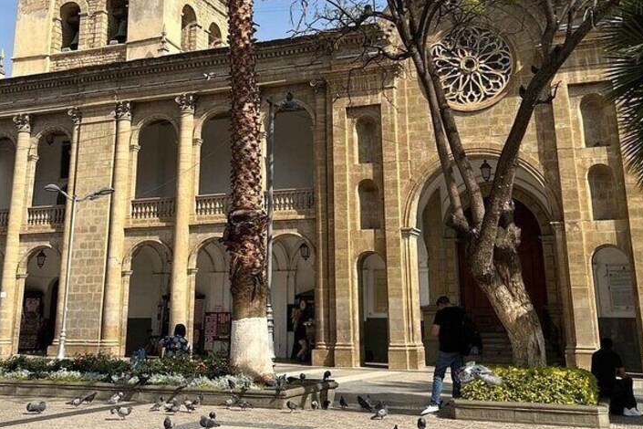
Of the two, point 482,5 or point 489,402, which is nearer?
point 489,402

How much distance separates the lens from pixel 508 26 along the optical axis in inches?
772

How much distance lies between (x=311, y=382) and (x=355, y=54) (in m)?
12.7

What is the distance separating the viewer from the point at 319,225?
20356 mm

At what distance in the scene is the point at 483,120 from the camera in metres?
19.5

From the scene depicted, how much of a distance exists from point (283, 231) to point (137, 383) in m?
10.4

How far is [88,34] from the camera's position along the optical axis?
92.6ft

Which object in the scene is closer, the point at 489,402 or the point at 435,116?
the point at 489,402

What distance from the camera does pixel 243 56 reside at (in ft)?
39.3

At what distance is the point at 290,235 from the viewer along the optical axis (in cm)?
2081

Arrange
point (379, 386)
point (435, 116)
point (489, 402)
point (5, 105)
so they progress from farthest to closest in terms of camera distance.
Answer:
point (5, 105), point (379, 386), point (435, 116), point (489, 402)

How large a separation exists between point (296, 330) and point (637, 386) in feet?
39.4

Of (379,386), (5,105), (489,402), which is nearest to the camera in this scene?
(489,402)

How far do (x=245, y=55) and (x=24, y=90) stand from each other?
16855 millimetres

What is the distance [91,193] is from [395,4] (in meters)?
15.8

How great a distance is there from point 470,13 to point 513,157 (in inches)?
143

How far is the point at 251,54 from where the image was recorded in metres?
12.1

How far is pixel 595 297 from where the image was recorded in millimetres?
18128

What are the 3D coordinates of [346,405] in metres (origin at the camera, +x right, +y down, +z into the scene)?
(0.41, 3.19, 10.53)

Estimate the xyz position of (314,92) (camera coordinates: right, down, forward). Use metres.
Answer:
(-0.25, -4.16, 21.21)

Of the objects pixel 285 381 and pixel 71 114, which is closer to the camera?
pixel 285 381

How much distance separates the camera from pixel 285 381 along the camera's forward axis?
34.6 feet

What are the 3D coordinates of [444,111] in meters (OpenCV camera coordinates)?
(2.09, -1.75, 10.68)
